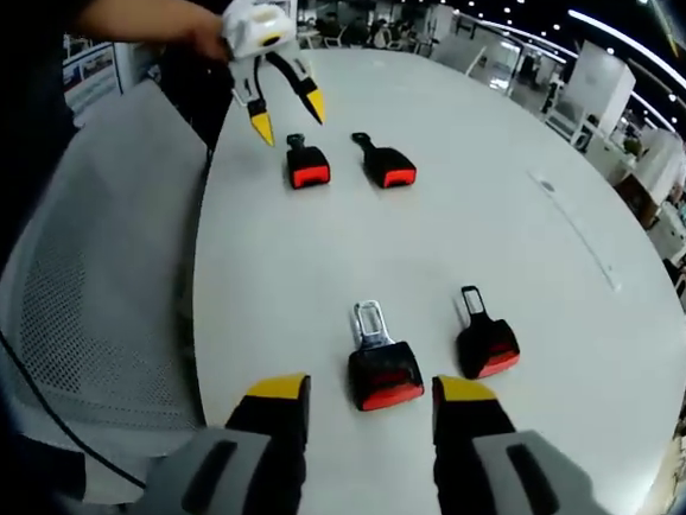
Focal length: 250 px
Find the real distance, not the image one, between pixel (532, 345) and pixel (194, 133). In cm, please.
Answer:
Approximately 56.0 cm.
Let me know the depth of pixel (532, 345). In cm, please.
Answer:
Approximately 18.8 cm.
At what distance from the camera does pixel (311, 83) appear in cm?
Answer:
Approximately 26.4 cm.
